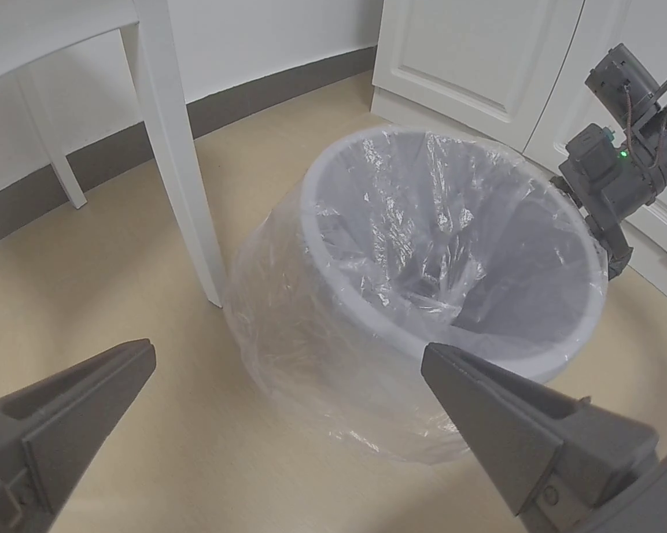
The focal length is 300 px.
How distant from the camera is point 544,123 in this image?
48.6 cm

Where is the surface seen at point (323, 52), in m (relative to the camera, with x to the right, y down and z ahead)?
(-0.013, -0.624, 0.739)

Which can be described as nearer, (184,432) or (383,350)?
(383,350)

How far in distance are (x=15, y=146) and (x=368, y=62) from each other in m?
1.082

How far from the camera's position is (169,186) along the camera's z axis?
0.719 feet

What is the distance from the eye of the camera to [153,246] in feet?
1.407

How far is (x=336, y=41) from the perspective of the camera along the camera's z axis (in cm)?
74.9

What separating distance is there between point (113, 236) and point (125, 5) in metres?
0.433

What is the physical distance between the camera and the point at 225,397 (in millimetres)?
330

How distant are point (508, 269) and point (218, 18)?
0.669m

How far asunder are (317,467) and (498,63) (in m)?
0.705

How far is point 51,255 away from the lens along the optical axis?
37.9cm

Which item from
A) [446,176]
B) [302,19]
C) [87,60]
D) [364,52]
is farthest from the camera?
[364,52]

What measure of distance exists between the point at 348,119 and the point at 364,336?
71.3 centimetres

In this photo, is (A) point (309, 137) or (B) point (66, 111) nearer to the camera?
(B) point (66, 111)

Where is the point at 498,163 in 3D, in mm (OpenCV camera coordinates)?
(159, -90, 257)

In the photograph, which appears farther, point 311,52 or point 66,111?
point 311,52

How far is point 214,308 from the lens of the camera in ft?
1.280

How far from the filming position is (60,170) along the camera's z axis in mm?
368

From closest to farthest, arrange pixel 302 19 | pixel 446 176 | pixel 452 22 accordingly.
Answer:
1. pixel 446 176
2. pixel 452 22
3. pixel 302 19

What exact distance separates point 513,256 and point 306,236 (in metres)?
0.206

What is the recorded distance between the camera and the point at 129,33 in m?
0.112

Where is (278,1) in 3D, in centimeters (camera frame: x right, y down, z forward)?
(-11.0, -61.5, 51.7)
